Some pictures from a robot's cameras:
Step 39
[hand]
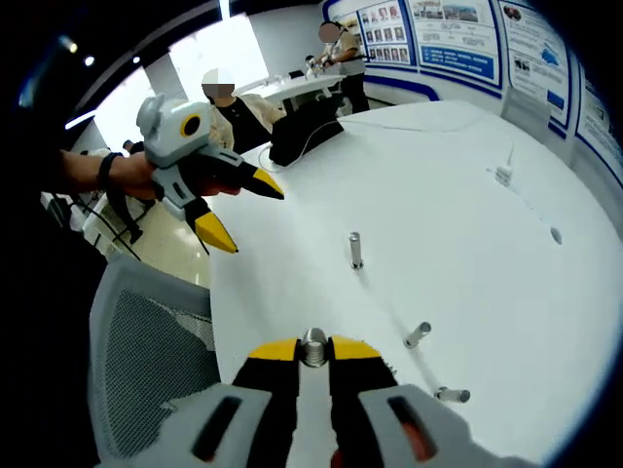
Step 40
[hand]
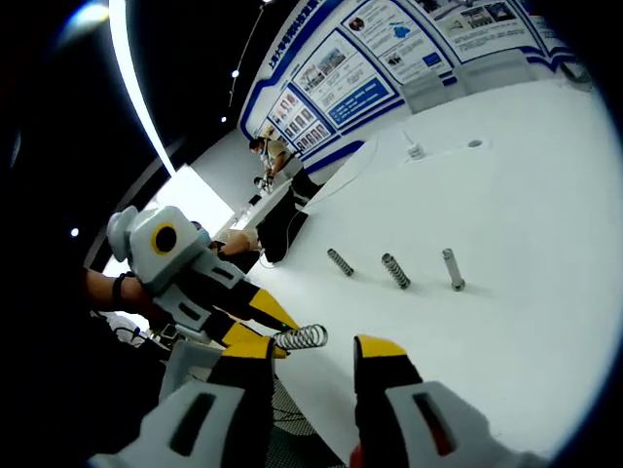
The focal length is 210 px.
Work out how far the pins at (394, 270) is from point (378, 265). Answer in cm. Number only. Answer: 8.5
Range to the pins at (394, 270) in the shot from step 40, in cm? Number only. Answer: 22.9
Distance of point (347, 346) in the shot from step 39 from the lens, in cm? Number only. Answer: 9.3
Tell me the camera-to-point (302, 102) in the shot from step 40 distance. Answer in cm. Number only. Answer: 253.3
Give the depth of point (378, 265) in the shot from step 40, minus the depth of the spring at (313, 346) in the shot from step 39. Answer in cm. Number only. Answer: 20.9
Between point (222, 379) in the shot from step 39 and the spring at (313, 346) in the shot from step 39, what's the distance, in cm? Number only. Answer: 18.4
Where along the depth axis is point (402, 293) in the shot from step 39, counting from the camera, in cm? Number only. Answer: 21.9
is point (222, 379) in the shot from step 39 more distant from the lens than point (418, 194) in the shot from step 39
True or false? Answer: False
